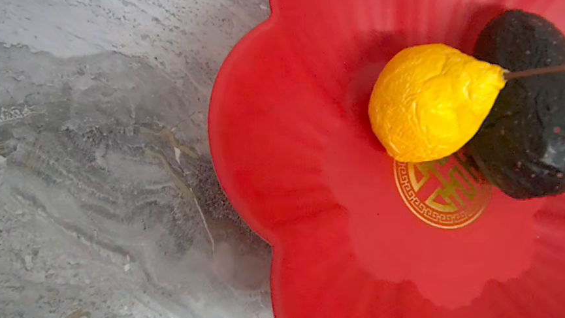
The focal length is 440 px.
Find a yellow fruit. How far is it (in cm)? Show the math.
Pixel: (437, 89)
Edges: (379, 75), (478, 130)
Span in pixels = sqrt((478 - 379)^2 + (130 - 75)^2) = 113 px
True span ≈ 5.0 cm
Distance = focal length * true span / span in pixels = 440 * 5.0 / 113 = 19.5 cm
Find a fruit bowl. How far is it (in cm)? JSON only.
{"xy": [468, 307], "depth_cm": 22.9}
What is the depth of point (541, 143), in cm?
19.7
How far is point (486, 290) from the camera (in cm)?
23.4
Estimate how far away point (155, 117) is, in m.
0.211
